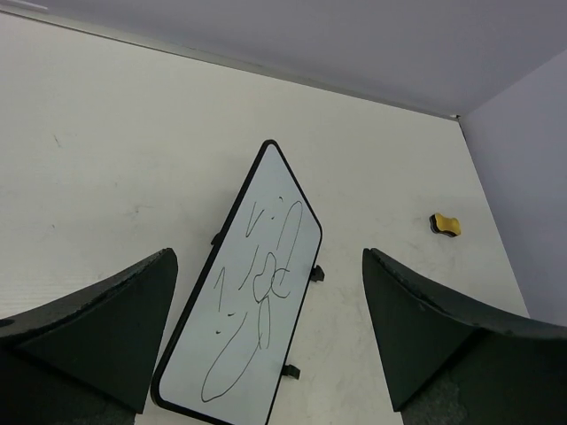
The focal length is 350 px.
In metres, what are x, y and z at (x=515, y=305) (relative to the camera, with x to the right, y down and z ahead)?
(0.519, 0.199, 0.766)

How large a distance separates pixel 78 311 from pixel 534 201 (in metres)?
0.974

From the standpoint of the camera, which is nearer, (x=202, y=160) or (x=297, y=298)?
(x=297, y=298)

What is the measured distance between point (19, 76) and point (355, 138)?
1.851 feet

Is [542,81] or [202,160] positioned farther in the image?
[542,81]

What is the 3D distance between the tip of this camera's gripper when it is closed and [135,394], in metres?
0.070

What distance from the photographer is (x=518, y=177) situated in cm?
84.4

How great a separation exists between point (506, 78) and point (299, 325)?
793 millimetres

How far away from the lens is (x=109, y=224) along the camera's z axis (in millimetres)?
438

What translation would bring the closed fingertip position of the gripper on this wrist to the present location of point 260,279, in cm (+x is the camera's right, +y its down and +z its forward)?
(-1.9, 5.4, 24.7)

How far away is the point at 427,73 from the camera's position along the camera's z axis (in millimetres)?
783

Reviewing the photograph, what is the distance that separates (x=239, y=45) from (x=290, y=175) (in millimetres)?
330

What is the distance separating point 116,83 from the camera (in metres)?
0.514

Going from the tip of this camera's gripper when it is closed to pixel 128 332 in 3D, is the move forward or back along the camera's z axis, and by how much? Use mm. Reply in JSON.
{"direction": "back", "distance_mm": 46}

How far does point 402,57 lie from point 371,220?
14.06 inches

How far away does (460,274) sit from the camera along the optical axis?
28.19 inches

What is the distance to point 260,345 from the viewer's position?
39.6 centimetres

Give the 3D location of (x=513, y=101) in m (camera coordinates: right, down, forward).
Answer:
(0.580, -0.288, 0.861)

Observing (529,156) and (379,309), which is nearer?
(379,309)

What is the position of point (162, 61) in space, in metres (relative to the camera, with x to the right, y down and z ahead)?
(-0.195, -0.254, 0.566)

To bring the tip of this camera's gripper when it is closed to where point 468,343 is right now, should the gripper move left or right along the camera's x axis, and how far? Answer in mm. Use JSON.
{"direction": "right", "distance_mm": 40}

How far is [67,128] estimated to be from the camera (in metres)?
0.457

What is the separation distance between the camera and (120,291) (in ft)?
0.326

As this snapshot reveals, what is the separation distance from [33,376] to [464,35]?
33.16 inches

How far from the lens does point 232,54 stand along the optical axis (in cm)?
65.3

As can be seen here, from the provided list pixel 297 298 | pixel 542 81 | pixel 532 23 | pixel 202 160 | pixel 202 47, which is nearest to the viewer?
pixel 297 298

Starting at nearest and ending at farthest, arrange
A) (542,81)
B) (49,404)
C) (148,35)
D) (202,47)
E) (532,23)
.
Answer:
(49,404), (148,35), (202,47), (532,23), (542,81)
